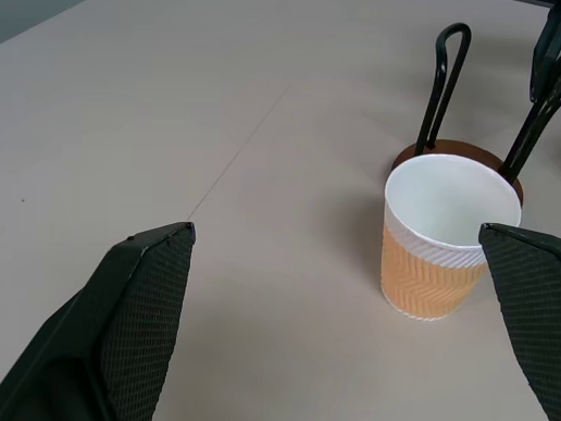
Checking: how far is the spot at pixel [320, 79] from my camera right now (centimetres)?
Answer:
48.0 cm.
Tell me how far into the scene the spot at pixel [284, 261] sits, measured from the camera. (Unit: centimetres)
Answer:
31.1 cm.
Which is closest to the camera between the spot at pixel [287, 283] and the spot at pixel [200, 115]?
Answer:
The spot at pixel [287, 283].
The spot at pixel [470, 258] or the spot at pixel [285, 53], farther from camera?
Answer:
The spot at pixel [285, 53].
